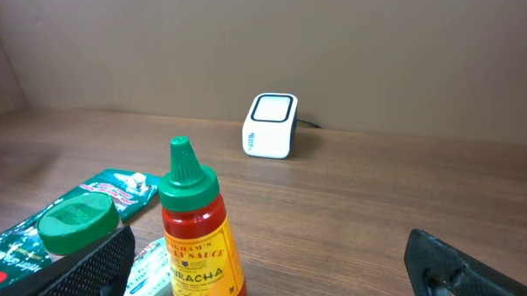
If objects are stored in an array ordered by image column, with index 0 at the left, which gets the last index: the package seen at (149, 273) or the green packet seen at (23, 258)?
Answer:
the package
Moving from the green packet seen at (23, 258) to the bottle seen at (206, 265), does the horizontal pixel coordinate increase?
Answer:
yes
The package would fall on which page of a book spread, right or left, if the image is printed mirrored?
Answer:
right
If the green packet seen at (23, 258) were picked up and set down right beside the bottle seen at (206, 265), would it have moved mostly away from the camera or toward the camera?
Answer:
toward the camera
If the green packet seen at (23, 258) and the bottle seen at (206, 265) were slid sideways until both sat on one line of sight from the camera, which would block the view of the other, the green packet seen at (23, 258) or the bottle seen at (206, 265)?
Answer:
the bottle
